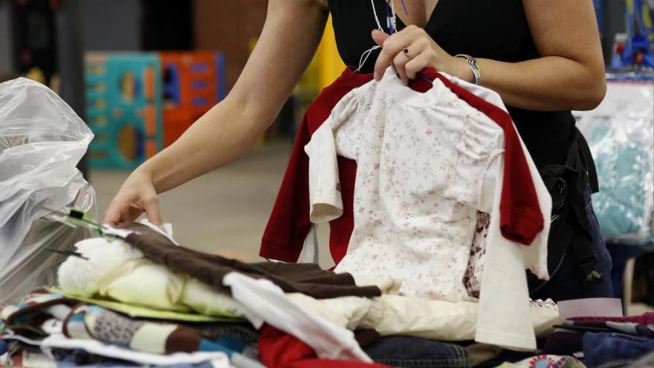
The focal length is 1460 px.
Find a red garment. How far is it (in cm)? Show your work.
Pixel: (297, 178)
Edge pixels: (279, 189), (527, 166)
Apparent size = sqrt((527 - 279)^2 + (189 - 166)^2) = 249 px
Actual size ≈ 34.0 cm
Depth = focal length * actual size / apparent size = 1460 * 34.0 / 249 = 199.4 cm
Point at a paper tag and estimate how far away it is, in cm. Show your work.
Pixel: (590, 308)
Edge pixels: (559, 309), (621, 306)
Apparent size = sqrt((621 - 559)^2 + (309 - 306)^2) = 62 px
Actual size ≈ 7.9 cm
Depth = focal length * actual size / apparent size = 1460 * 7.9 / 62 = 186.0 cm
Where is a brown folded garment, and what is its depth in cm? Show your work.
Pixel: (258, 269)
Edge pixels: (127, 240), (379, 294)
Apparent size = sqrt((379 - 127)^2 + (294 - 240)^2) = 258 px
Actual size ≈ 29.5 cm
Depth = focal length * actual size / apparent size = 1460 * 29.5 / 258 = 166.9 cm
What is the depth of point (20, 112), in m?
2.105
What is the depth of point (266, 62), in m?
2.101
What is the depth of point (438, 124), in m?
1.838
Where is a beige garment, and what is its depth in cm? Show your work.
Pixel: (414, 315)
Edge pixels: (289, 297), (554, 322)
Apparent size = sqrt((554 - 289)^2 + (322 - 297)^2) = 266 px
Actual size ≈ 31.2 cm
Depth = focal length * actual size / apparent size = 1460 * 31.2 / 266 = 171.2 cm
